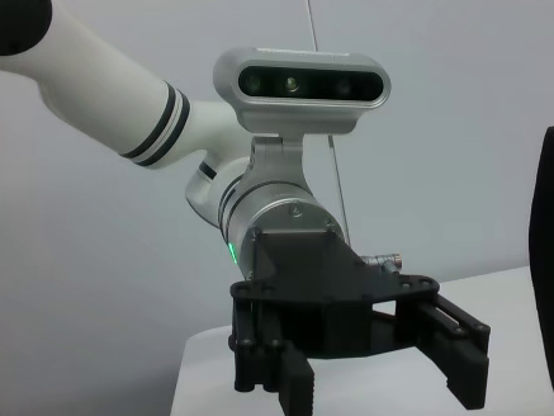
From the camera's point of view, which is nearer: the point at (76,47) or the point at (31,228)? Tell me briefly.
The point at (76,47) is closest.
How far off is the point at (147,47) from whoever took this picture? Tell me briefly.
Looks like 78.7 centimetres.
I'm wondering how far the point at (147,47) is from the point at (192,270). Tell me briefly.
~23.7 centimetres
Would you say the point at (192,270) lies more than 200 centimetres from where the camera is? Yes or no?
No.
Tell me the distance from the viewpoint to the point at (41,193). Tell me briefly.
80.6 centimetres or so.
Has the point at (238,415) got more than 90 centimetres of space between it and the camera? Yes or no?
No.
